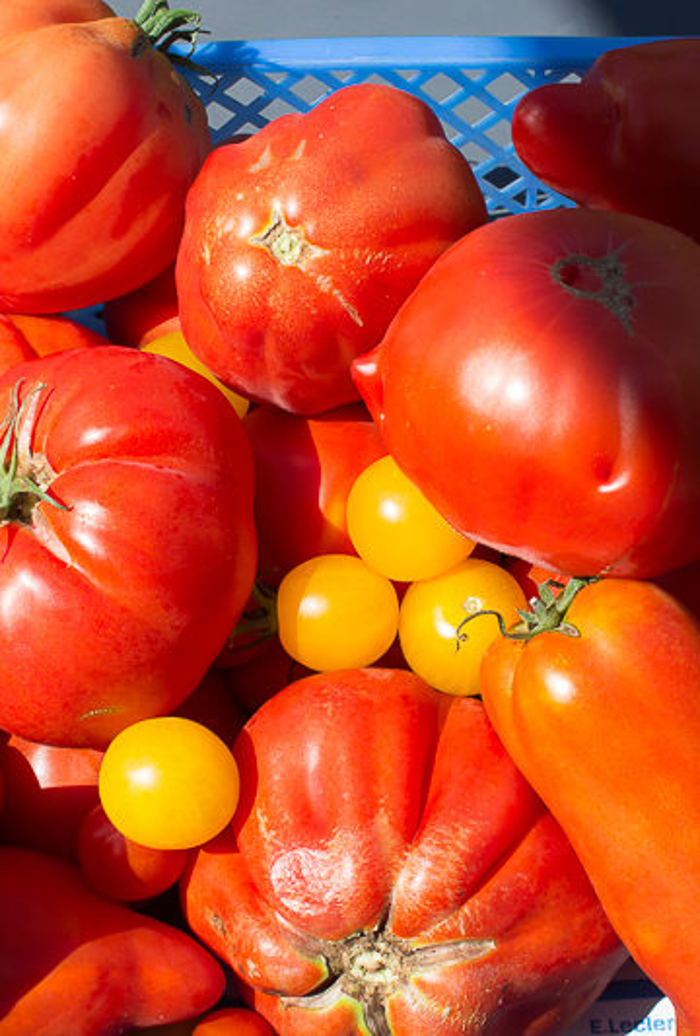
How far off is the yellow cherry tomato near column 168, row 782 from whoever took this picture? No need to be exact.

I'd say 358 millimeters.

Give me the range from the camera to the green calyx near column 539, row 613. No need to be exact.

Close to 354 millimeters.

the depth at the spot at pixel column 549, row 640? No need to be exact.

That's 350 millimeters.

